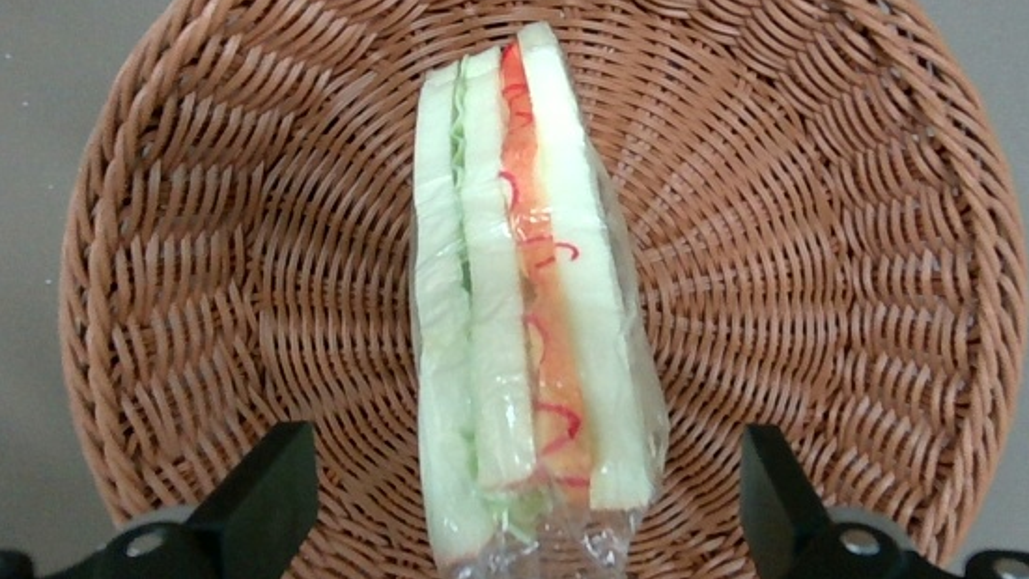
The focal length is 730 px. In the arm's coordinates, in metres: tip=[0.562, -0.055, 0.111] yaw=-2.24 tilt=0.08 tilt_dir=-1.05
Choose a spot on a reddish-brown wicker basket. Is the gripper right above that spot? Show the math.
Reddish-brown wicker basket: at (826, 215)
Spot straight below the gripper: (533, 435)
Error right in the image: about 0.103 m
Error up in the image: about 0.038 m
Image right, in the arm's axes = (cos(yaw), sin(yaw)) = (cos(-2.24), sin(-2.24)) = (-0.620, -0.784)
Image up, in the arm's axes = (-sin(yaw), cos(yaw)) = (0.784, -0.620)
Move = error right * image right + error up * image up = 0.103 * (-0.620, -0.784) + 0.038 * (0.784, -0.620) = (-0.034, -0.104) m
Goal = tip + move = (0.562, -0.055) + (-0.034, -0.104) = (0.528, -0.159) m
Distance to move = sqrt((-0.034)^2 + (-0.104)^2) = 0.109 m
Lined up (within 0.02 m)? 0.109 >= 0.02, so no
